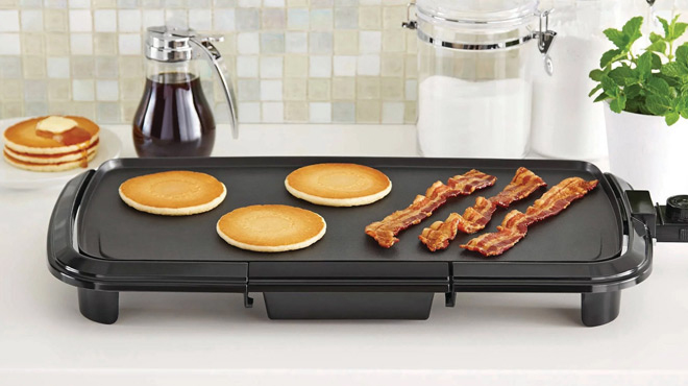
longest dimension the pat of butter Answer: ~5 cm
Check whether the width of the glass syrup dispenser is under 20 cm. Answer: yes
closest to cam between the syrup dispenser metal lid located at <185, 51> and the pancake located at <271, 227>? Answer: the pancake
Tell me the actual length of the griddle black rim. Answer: ~56 cm
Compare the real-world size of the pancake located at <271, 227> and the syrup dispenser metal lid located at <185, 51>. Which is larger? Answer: the syrup dispenser metal lid
